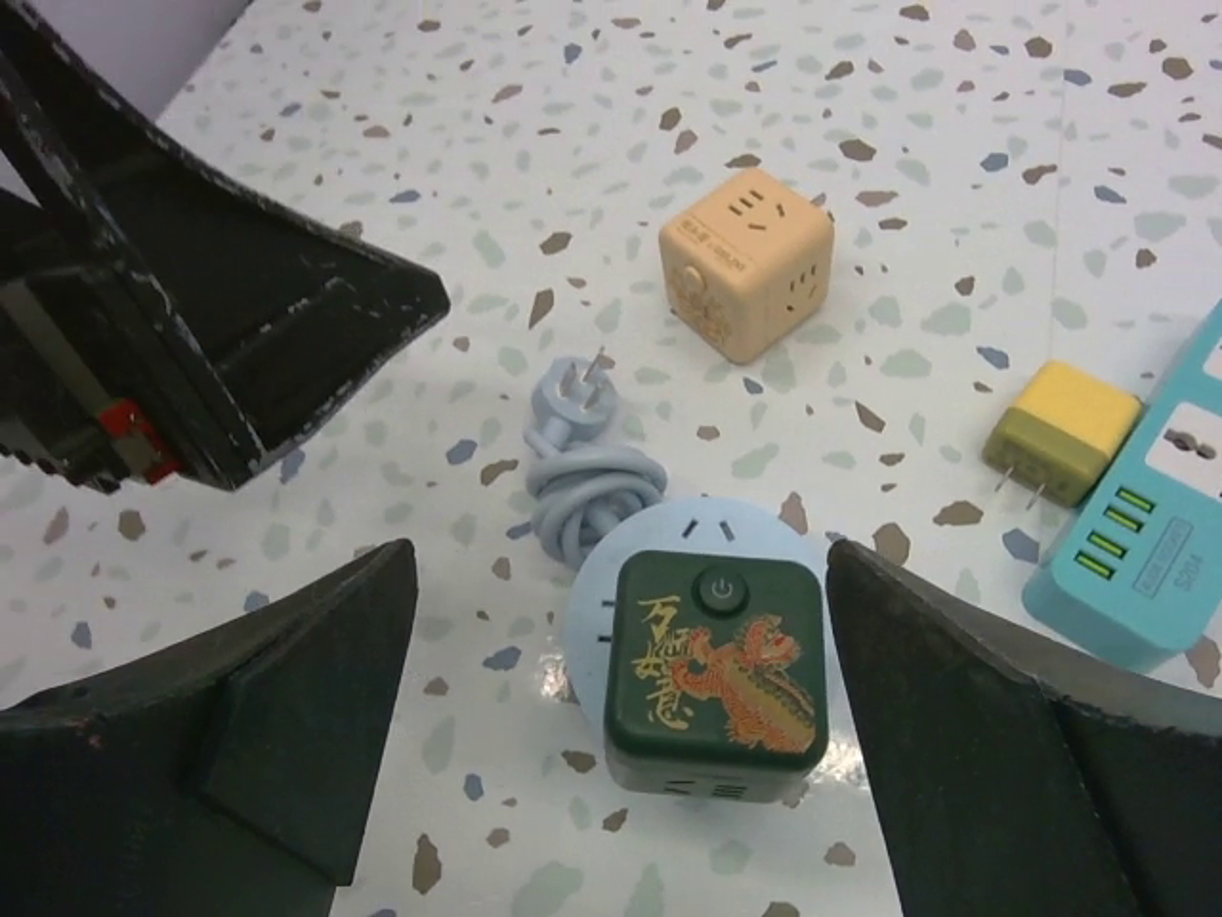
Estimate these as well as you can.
Q: Estimate the tan-orange cube socket's real width, not how big it looks in the image. (Unit: cm)
A: 8.2
Q: Estimate the camera's range to the teal power strip. (Unit: cm)
A: 25.2
Q: Kindly provide the distance between the teal power strip at x=1127, y=587 and the tan-orange cube socket at x=749, y=249. (Unit: cm)
A: 18.8
